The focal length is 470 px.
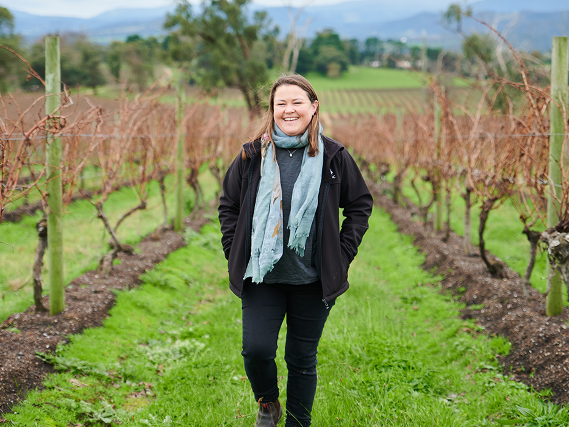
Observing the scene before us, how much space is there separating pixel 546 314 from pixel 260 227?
2.96 metres

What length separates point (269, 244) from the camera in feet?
6.83

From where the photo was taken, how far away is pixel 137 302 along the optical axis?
15.2 ft

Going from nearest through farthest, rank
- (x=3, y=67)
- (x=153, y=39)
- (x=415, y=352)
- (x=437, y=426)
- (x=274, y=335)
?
(x=274, y=335), (x=437, y=426), (x=415, y=352), (x=3, y=67), (x=153, y=39)

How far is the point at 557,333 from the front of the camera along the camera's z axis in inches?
134

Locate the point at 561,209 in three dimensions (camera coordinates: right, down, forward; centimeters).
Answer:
(214, -3, 358)

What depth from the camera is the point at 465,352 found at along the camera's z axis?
147 inches

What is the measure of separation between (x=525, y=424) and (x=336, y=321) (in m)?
1.90

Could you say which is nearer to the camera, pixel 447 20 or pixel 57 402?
pixel 57 402

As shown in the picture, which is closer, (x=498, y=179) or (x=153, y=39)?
(x=498, y=179)

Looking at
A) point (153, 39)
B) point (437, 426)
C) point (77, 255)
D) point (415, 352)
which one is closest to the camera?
point (437, 426)

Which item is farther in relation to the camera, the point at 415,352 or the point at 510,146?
the point at 510,146

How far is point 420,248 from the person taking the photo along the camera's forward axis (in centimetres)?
727

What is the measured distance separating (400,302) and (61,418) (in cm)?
349

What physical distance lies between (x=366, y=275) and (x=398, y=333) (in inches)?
78.4

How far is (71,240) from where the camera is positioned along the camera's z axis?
7388mm

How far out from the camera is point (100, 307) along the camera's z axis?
4192 mm

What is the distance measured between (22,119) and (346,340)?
2830 millimetres

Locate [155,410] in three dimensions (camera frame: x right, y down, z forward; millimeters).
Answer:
(-804, 1223, 2904)

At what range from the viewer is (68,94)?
11.6 ft

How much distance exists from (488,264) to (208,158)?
20.4 feet

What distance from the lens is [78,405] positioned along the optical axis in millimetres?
2806

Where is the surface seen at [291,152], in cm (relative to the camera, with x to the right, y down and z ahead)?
(3, -29, 226)
